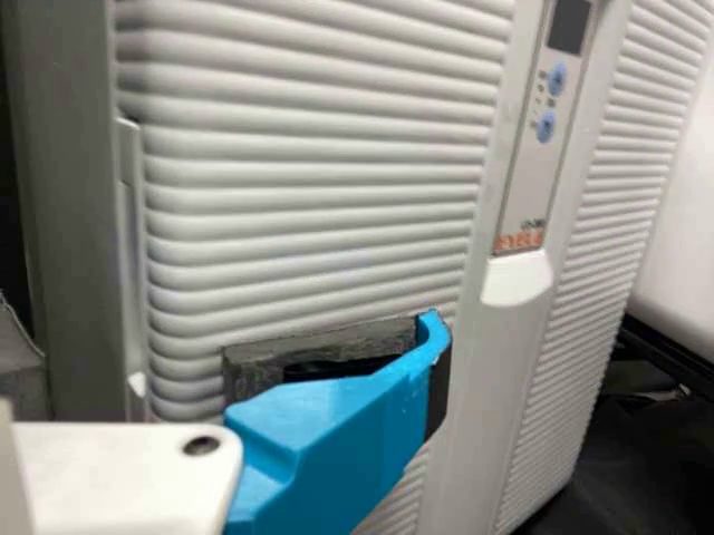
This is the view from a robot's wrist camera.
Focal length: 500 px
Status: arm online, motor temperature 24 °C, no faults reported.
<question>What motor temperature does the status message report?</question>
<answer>24 °C</answer>
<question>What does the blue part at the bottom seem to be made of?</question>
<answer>It seems to be made of plastic.</answer>
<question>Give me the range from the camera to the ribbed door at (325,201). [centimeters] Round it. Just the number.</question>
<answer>16</answer>
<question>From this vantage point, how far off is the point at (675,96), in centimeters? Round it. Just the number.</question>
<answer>30</answer>
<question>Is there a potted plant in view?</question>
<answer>No, there isn't.</answer>
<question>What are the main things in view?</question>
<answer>A ribbed pale appliance, its control panel, a blue gripper part</answer>
